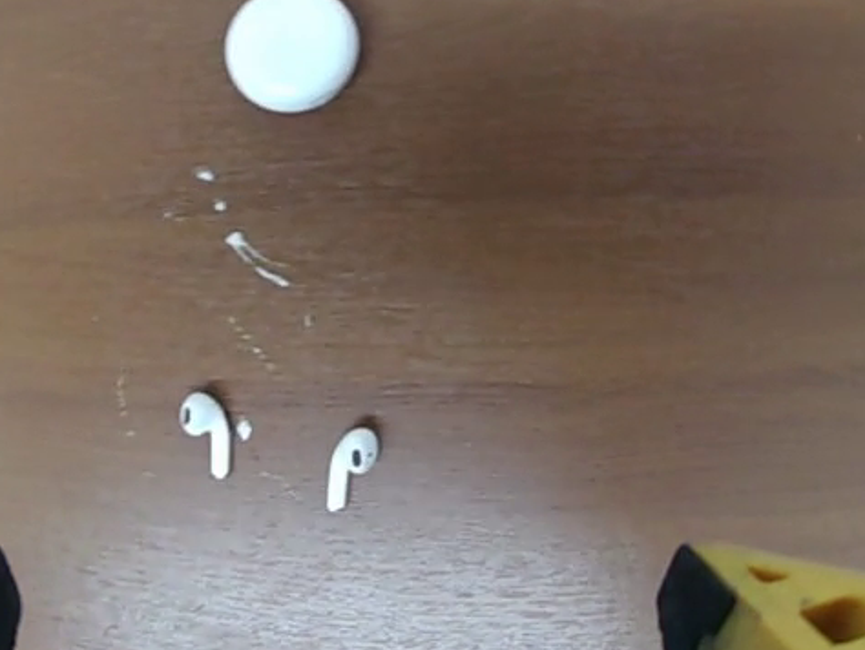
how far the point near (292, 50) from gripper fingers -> 0.216 metres
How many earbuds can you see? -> Two
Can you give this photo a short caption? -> White earbuds on a scuffed tabletop
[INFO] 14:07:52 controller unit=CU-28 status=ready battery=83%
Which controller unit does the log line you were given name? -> The log line names controller unit CU-28.
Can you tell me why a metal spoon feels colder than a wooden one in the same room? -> Metal conducts heat away from your hand faster than wood does, so it feels colder even at the same temperature.
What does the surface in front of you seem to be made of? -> Wood or wood laminate
